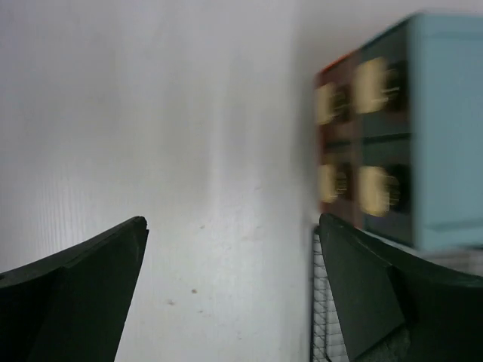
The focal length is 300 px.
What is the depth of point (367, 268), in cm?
9.2
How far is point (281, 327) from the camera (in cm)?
34.2
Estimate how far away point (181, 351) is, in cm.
31.9
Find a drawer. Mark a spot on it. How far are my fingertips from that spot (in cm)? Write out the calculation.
Where the fingertips would meet: at (232, 221), depth ≈ 14.9 cm
Drawer: at (385, 177), depth ≈ 21.9 cm
Ahead = object depth − fingertip depth = 21.9 − 14.9 = 7.0 cm
Right of the fingertips ≈ 11.0 cm
Down from the fingertips ≈ -2.3 cm
Straight-line distance = √(ahead² + right² + down²) = √(7.0² + 11.0² + (-2.3)²) = 13.2 cm
